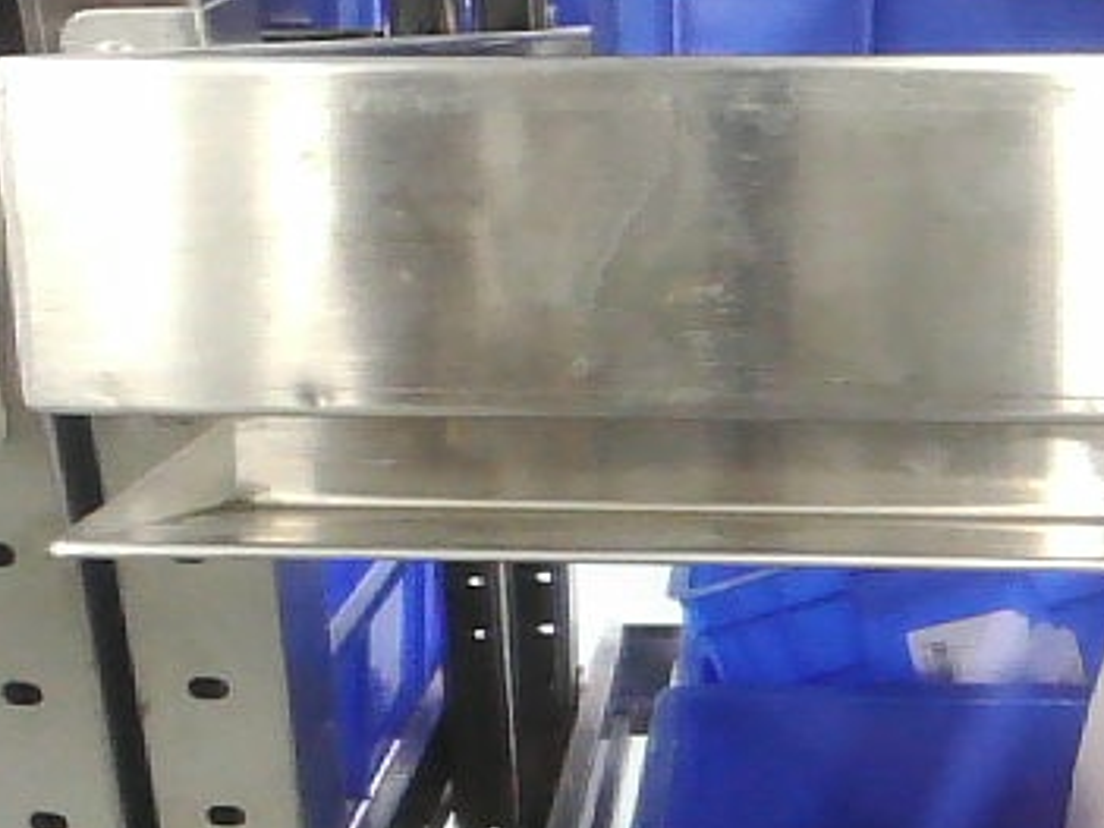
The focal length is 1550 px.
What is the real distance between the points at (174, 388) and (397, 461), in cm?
5.3
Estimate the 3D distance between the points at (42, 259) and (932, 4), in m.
0.34
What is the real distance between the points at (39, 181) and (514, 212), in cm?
9.3
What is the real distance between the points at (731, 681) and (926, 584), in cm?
13.9
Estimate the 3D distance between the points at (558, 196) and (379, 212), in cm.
3.5
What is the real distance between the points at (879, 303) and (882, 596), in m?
0.64
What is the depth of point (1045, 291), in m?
0.29
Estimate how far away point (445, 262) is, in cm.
29.8
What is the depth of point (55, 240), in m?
0.30
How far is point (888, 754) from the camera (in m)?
0.90
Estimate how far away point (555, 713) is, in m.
1.30
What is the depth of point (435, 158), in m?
0.29
